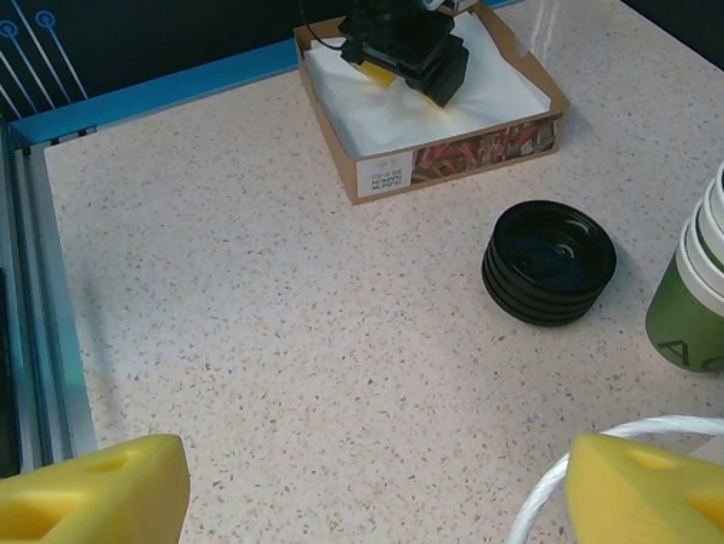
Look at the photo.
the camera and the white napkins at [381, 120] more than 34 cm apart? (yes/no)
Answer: yes
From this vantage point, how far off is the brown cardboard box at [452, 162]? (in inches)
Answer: around 19.9 in
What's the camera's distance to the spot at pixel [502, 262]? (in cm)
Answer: around 39.9 cm
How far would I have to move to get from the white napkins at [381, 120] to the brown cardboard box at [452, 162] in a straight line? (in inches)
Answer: around 3.6 in
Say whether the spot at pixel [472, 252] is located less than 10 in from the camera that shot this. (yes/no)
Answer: no
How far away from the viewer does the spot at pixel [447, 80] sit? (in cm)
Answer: around 51.5 cm
